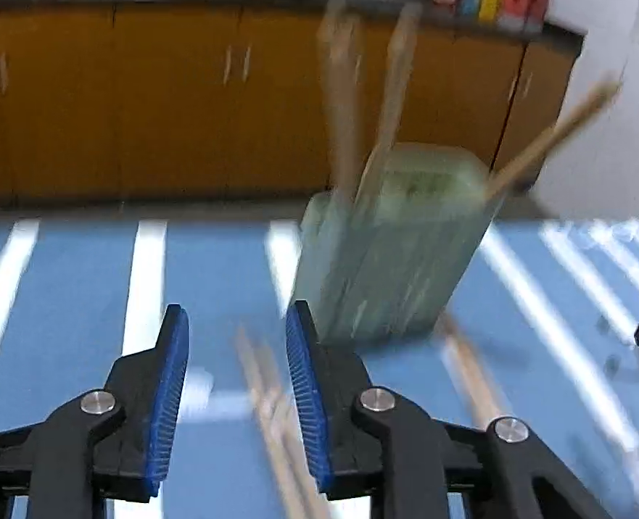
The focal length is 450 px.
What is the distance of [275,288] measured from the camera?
0.40 metres

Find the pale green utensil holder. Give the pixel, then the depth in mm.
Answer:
[392,241], 284 mm

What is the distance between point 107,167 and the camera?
1331 mm

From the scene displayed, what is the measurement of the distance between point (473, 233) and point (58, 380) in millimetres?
316

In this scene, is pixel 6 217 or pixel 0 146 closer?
pixel 0 146

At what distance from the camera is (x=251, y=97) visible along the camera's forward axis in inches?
53.25

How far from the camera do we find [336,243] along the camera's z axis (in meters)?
0.27

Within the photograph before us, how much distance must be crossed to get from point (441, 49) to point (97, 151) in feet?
4.11

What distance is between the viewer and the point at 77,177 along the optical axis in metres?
1.31

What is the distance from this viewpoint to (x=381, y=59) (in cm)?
141.0

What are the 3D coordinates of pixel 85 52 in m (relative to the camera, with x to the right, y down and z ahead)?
(-0.666, -0.596, 1.068)

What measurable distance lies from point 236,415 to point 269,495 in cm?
6.4

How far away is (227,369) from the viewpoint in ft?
1.06

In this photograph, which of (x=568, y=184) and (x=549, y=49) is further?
(x=568, y=184)

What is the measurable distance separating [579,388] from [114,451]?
0.42 m

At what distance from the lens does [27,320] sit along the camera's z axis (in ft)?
1.00

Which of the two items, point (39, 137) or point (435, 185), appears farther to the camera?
point (39, 137)

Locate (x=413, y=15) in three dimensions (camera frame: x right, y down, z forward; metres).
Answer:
(0.349, -0.800, 1.331)
